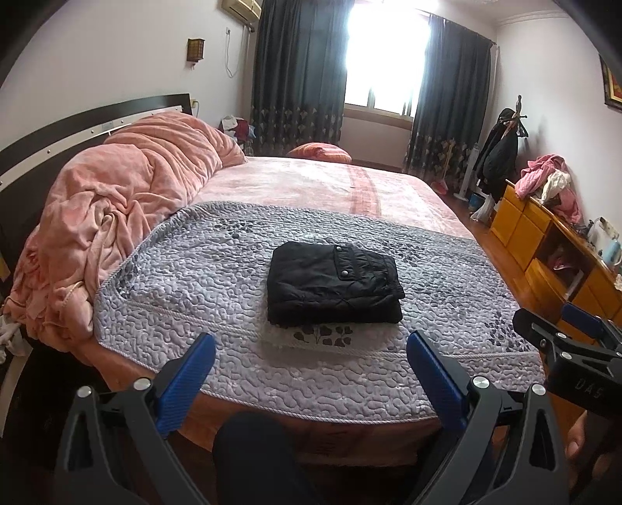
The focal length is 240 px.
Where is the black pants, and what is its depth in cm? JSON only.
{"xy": [334, 286], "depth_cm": 52.9}
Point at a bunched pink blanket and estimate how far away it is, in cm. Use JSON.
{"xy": [117, 202], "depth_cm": 54.8}
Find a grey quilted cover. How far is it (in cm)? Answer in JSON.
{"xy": [187, 272], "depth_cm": 61.2}
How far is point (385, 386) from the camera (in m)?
0.44
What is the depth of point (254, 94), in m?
2.66
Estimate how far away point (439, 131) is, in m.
2.69
